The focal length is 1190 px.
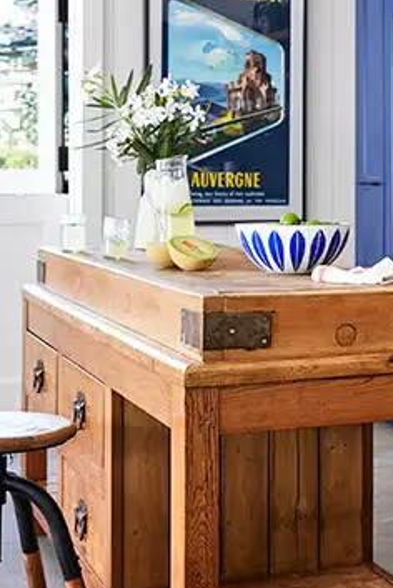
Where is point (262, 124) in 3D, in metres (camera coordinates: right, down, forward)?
(0.30, -0.78, 5.43)

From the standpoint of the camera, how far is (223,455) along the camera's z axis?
2.85 metres

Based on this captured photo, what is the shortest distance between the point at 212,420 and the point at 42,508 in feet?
1.53

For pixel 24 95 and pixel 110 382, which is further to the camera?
pixel 24 95

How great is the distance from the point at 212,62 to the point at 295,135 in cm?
53

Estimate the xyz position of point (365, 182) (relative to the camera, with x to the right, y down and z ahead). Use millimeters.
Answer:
(791, -522, 5509)

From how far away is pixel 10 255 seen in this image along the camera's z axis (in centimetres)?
539

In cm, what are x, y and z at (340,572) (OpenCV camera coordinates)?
(36, 68, 295)

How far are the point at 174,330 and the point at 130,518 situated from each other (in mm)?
705

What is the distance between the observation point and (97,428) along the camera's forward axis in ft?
9.71

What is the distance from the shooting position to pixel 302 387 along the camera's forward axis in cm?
224

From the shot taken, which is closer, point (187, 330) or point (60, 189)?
point (187, 330)

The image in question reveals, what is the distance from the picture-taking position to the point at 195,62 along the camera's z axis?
17.4 feet

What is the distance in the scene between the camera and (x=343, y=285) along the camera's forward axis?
2.37 m

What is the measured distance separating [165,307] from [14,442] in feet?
1.35

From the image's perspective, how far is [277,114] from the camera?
5.45 m

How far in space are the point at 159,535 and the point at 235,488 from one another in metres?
0.22

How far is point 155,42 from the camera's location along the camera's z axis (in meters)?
5.25

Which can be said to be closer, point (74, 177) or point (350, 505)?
point (350, 505)

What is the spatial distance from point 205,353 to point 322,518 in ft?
3.08

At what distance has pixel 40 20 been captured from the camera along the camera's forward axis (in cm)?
540

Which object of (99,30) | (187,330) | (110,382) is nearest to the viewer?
(187,330)

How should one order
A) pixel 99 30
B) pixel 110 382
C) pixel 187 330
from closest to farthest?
pixel 187 330
pixel 110 382
pixel 99 30
